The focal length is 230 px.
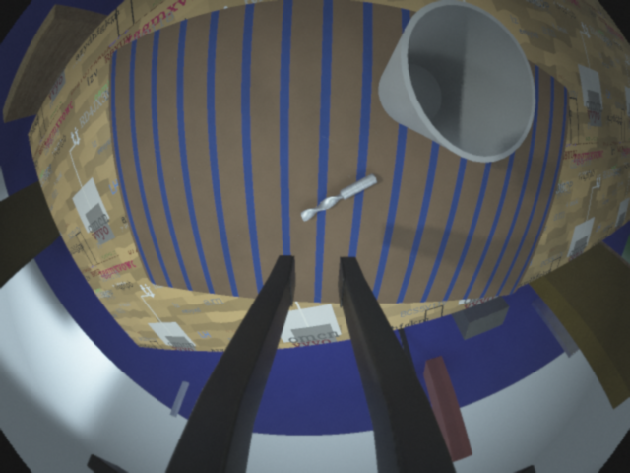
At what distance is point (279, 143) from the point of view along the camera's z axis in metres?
0.18

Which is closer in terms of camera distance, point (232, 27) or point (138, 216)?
point (232, 27)

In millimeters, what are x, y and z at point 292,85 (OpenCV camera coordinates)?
(-18, -124, 159)

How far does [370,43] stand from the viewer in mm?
138

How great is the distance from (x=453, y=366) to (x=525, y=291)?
1.09 meters

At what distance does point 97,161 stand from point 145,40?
0.524ft

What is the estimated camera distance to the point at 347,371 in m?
1.82

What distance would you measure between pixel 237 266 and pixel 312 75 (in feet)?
0.68

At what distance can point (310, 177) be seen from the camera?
7.76 inches

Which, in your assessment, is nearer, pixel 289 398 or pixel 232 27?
pixel 232 27

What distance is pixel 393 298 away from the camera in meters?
0.26

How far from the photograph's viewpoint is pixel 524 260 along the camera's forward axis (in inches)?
9.07

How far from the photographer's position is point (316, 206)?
210mm

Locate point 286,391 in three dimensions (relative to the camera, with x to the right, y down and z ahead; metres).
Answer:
(-0.306, 1.693, 2.095)

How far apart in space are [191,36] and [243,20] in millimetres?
52

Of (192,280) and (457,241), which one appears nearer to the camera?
(457,241)

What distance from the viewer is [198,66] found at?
14.8cm
